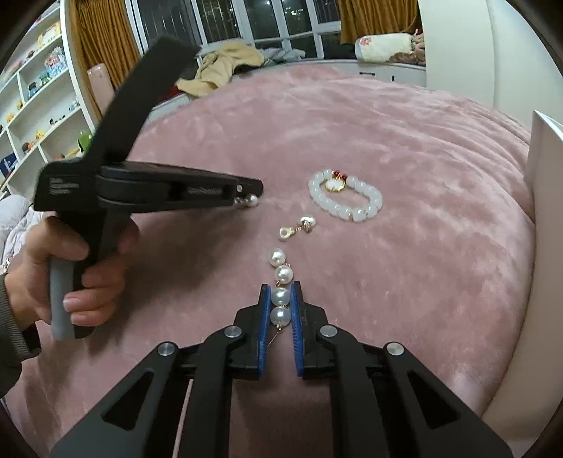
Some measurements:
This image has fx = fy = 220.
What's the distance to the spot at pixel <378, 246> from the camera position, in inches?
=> 5.0 inches.
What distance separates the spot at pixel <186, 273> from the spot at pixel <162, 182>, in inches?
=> 3.2 inches.
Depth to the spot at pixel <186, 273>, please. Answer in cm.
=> 14.7 centimetres.
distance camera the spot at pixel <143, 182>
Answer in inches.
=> 3.2 inches.
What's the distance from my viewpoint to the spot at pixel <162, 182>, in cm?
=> 8.8 centimetres.
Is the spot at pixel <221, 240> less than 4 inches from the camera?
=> No.
